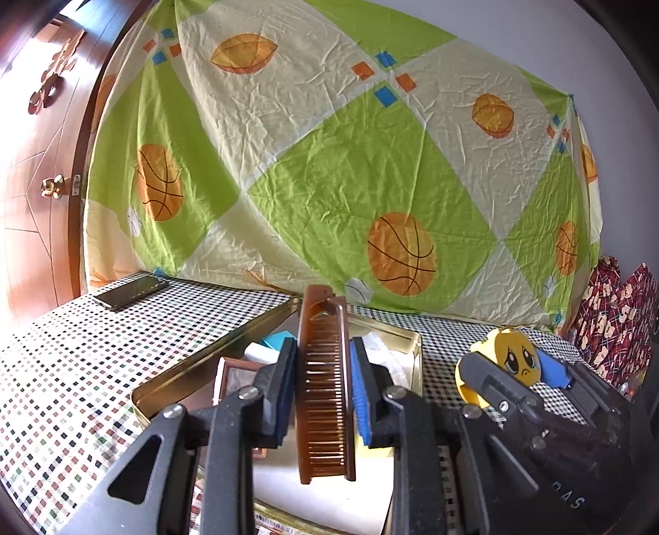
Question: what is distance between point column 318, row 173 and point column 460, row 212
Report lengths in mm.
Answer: 293mm

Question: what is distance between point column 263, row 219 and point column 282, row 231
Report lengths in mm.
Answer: 43mm

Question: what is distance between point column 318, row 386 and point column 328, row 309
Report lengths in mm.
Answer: 41mm

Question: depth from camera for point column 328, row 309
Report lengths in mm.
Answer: 129mm

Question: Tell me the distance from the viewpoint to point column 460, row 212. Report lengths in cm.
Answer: 44.1cm

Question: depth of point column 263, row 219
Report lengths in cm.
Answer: 45.6cm

